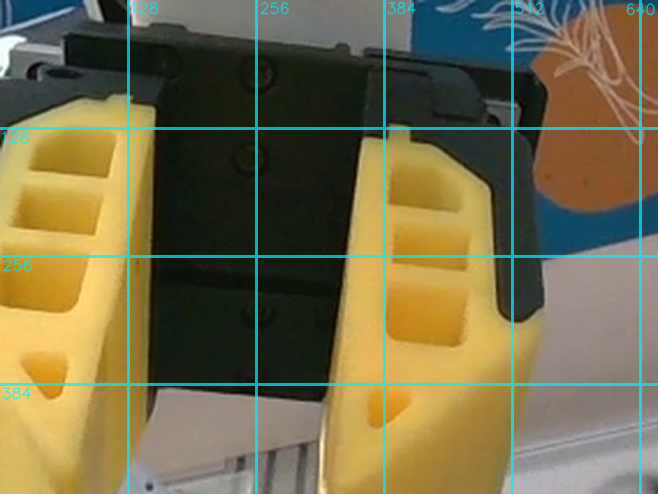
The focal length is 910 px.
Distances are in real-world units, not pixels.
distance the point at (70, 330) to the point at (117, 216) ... 2.0 centimeters
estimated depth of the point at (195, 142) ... 15.8 centimeters
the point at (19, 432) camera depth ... 9.7 centimeters
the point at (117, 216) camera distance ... 12.0 centimeters
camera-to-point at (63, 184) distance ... 12.3 centimeters
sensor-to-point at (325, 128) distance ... 15.7 centimeters
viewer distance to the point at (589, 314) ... 77.5 centimeters
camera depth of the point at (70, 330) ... 10.6 centimeters
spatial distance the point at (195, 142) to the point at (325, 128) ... 2.2 centimeters
